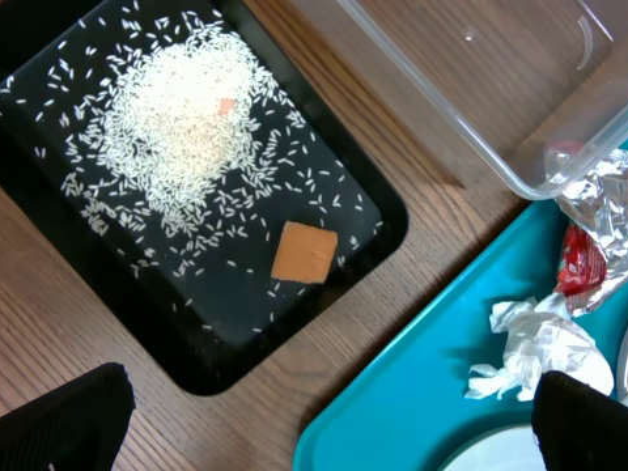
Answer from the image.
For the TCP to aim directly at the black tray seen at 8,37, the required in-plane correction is 20.8 cm left and 6.8 cm up.
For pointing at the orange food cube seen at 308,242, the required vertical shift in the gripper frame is down.
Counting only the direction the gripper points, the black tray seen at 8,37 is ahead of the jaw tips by 22.6 cm.
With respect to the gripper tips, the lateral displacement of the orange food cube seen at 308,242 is 1.7 cm left.
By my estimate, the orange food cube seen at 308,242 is 28.5 cm from the camera.
